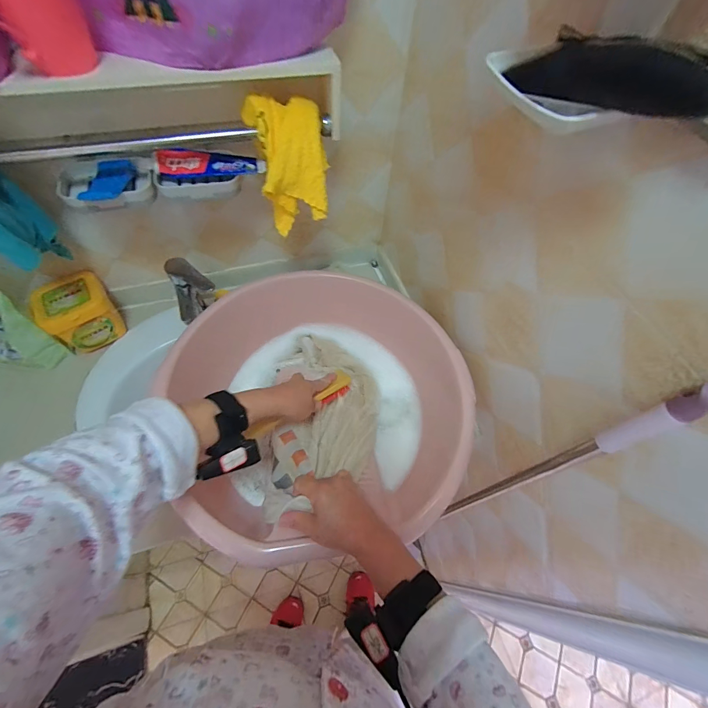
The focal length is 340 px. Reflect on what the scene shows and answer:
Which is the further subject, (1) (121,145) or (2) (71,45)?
(1) (121,145)

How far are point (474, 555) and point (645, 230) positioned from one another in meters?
0.764

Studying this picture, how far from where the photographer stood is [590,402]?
1.223 ft

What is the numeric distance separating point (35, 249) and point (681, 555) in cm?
92.0

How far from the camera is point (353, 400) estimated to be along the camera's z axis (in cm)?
59.7

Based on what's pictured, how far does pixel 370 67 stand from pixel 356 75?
2.4 centimetres

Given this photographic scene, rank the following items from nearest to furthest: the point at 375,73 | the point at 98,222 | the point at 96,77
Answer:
the point at 96,77, the point at 375,73, the point at 98,222

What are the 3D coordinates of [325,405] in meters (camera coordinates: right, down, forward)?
(-0.050, 0.089, 0.580)

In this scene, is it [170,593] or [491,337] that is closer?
[491,337]

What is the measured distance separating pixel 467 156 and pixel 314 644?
0.655m

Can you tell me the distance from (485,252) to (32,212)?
0.689 meters

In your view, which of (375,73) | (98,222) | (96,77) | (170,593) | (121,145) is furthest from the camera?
(170,593)

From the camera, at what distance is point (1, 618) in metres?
0.176

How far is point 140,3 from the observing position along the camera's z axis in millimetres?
385

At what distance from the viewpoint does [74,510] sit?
0.245m

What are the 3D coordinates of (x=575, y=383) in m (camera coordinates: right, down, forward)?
(0.254, 0.034, 0.385)

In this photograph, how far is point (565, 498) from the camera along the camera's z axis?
0.446 metres

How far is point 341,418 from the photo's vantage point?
555 millimetres

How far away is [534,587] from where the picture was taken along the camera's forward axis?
22.70 inches

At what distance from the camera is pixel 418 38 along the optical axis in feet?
1.682

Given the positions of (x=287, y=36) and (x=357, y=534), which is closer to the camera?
(x=357, y=534)

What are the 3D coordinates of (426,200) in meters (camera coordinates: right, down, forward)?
(0.131, -0.278, 0.608)

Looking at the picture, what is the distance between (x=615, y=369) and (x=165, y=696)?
44.2cm
